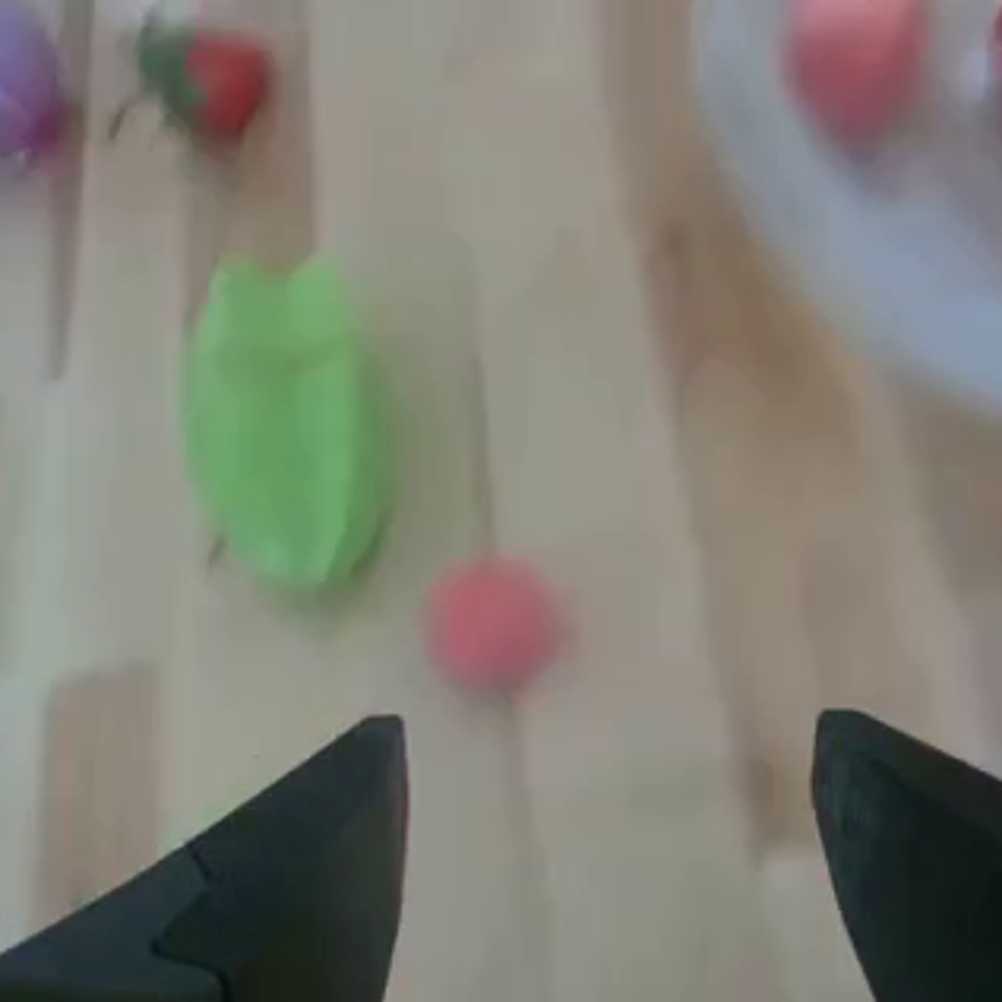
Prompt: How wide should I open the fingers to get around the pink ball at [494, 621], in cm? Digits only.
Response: 2.8

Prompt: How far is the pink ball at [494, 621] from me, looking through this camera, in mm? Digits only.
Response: 207

